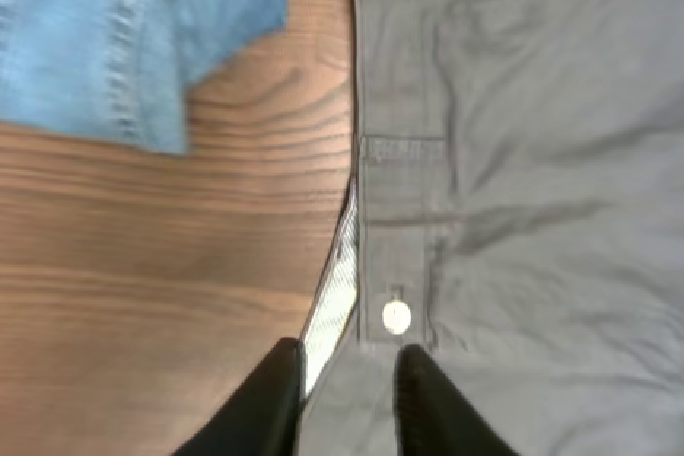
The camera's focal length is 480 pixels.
How far off are the gripper fingertips from the light blue garment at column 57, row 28? I need it in millimetres. Around 195 millimeters.
If you want to line up with the grey cloth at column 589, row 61, is it a left or a right move? Right.
Determine if the end effector, advanced 400 millimeters along its pointing direction, would still be short of the grey cloth. No.
For the gripper to line up with the grey cloth, what vertical move in the tool frame is needed? I need it in millimetres. Up by 22 millimeters.
